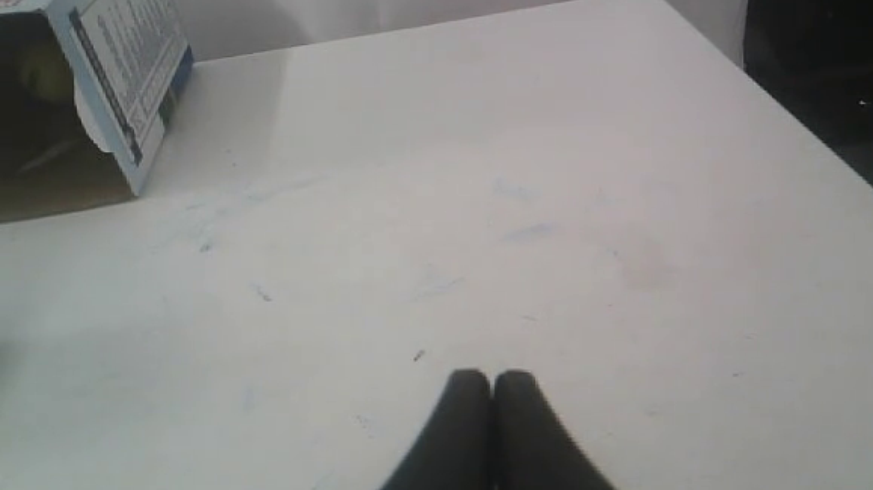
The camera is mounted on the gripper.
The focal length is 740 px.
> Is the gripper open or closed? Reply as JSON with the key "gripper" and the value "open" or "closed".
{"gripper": "closed"}
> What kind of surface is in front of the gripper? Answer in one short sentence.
It is a flat white surface with scuffs and small dark and bluish marks.
> Looking down the gripper's axis, how far ahead of the tips is the point seen at column 47, row 77? I need it in centimetres.
34.8
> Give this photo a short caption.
Scuffed white tabletop with an open box
